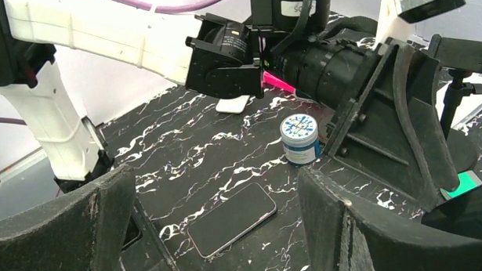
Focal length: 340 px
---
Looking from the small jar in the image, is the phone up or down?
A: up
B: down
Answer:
B: down
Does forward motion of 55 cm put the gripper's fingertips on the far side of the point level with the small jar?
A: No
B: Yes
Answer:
B: Yes
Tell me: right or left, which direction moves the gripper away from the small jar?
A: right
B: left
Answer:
B: left
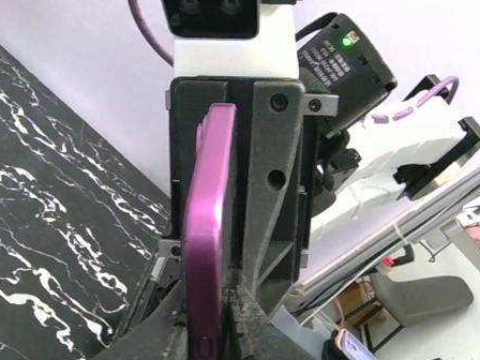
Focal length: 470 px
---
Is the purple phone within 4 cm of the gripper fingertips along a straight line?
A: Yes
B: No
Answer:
B: No
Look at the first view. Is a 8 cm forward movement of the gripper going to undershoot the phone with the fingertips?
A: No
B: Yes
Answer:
B: Yes
